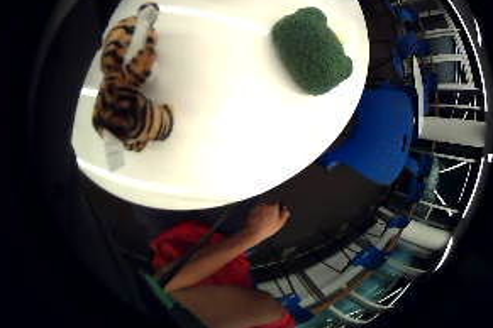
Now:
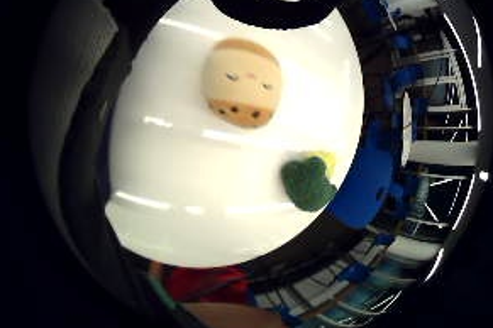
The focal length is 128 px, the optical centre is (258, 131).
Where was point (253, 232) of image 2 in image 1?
[241, 122]
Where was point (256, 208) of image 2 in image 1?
[245, 76]
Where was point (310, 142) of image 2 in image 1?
hidden
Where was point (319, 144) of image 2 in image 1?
hidden
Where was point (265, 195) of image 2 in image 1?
[256, 58]
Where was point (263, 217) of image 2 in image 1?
[256, 95]
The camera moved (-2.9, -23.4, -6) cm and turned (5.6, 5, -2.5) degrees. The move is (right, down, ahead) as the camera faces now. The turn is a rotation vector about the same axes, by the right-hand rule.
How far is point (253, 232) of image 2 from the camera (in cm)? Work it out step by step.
Match in image 1: (241, 122)
Lens distortion: too large to triangulate
Depth: about 24.7 cm
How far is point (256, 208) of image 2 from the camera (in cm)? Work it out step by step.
Match in image 1: (245, 76)
Lens distortion: too large to triangulate
Depth: about 24.8 cm
